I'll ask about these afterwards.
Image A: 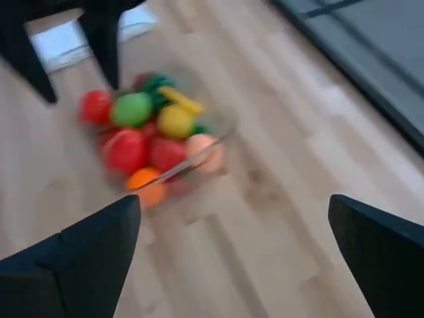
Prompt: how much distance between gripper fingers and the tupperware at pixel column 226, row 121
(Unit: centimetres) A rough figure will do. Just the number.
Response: 37

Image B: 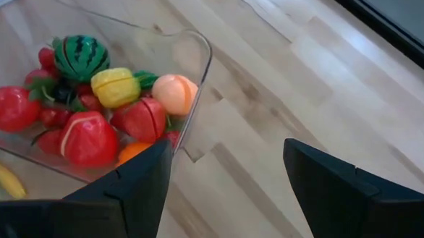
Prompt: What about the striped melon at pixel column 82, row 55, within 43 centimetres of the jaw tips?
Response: Yes.

